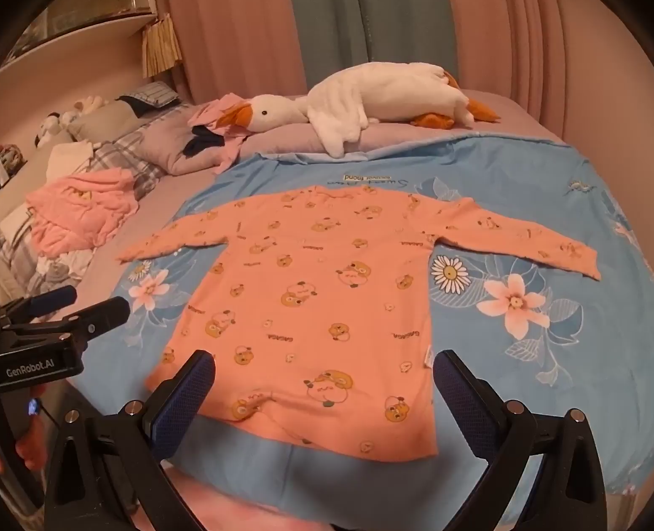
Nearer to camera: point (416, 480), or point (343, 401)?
point (416, 480)

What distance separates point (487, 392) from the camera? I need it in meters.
0.067

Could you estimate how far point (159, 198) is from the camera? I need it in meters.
0.737

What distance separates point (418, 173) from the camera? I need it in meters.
0.552

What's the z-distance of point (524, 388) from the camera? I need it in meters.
0.197

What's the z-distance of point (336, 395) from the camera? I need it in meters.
0.236

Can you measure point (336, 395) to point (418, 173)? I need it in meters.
0.509

